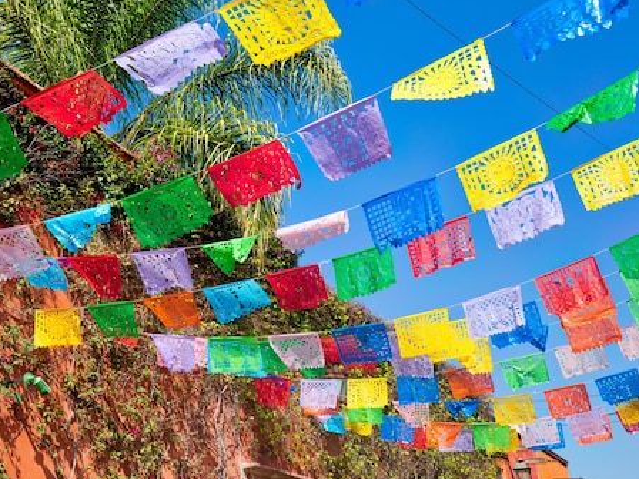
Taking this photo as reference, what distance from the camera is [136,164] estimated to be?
7621 millimetres

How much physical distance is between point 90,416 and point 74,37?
14.0ft

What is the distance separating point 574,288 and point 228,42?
4.88m

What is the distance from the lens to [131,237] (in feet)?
24.7

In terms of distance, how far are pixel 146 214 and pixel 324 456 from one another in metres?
5.50

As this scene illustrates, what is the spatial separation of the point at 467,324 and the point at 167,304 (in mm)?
2467

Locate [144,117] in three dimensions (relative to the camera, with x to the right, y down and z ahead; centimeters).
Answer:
(-197, -138, 924)

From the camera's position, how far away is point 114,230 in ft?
24.1

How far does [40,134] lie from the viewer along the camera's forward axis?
658cm

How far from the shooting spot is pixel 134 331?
19.1 ft

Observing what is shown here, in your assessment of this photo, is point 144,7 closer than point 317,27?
No

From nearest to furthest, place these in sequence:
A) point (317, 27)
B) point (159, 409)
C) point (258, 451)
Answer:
point (317, 27)
point (159, 409)
point (258, 451)

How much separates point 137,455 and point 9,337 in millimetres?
1634

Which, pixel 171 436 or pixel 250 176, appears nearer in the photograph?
pixel 250 176

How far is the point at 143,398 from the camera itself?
274 inches

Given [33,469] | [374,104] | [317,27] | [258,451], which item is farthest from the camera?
[258,451]

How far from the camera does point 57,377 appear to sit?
6160mm

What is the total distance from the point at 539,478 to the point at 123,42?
568 inches

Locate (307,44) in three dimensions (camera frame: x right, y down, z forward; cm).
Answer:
(-6, -92, 389)

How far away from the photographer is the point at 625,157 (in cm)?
528

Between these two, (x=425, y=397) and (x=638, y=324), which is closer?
(x=638, y=324)

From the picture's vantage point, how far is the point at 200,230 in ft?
27.2

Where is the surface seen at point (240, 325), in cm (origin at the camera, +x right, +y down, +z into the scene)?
(-82, 89, 850)
